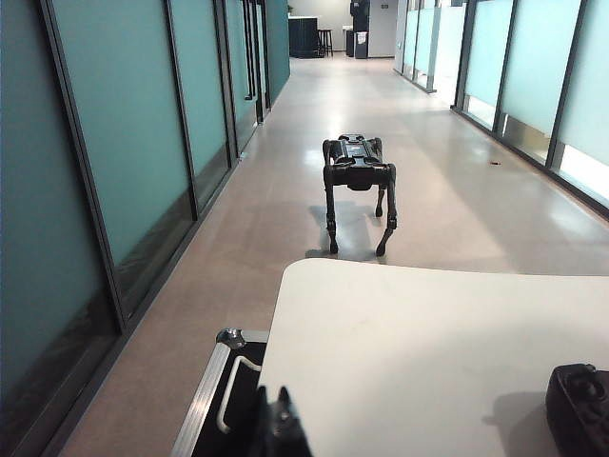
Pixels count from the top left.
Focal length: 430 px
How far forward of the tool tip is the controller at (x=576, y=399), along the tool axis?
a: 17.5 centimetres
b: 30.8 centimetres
a

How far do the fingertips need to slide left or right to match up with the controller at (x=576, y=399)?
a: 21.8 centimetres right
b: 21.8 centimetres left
a

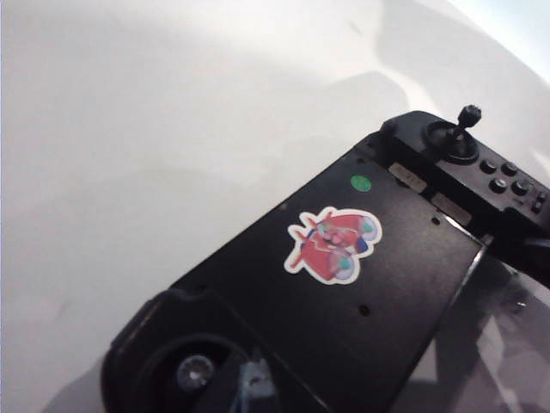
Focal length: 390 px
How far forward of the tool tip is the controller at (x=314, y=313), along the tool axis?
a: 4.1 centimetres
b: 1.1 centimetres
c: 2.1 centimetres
a

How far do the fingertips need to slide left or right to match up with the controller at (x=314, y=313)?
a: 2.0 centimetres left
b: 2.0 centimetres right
b

